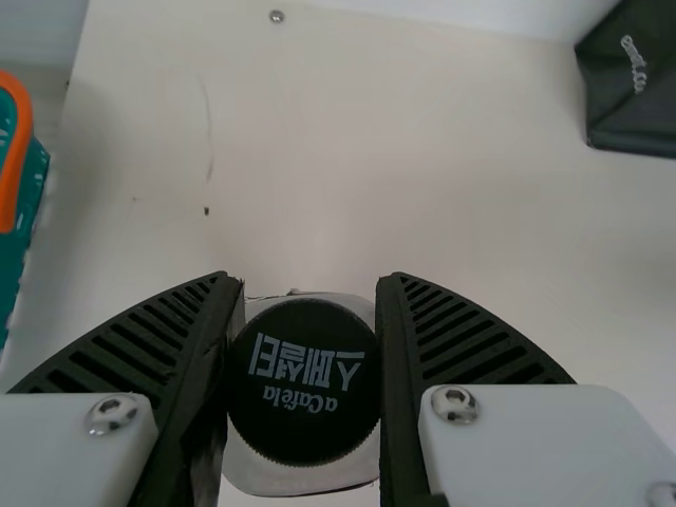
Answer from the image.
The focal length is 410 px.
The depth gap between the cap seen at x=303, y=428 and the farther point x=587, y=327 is 26.9 centimeters.
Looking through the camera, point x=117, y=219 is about 32.6 centimeters away.
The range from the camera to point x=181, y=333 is 9.6 centimeters.
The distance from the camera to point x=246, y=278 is 32.9 centimeters.
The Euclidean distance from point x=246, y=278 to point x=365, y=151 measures 15.6 centimeters.
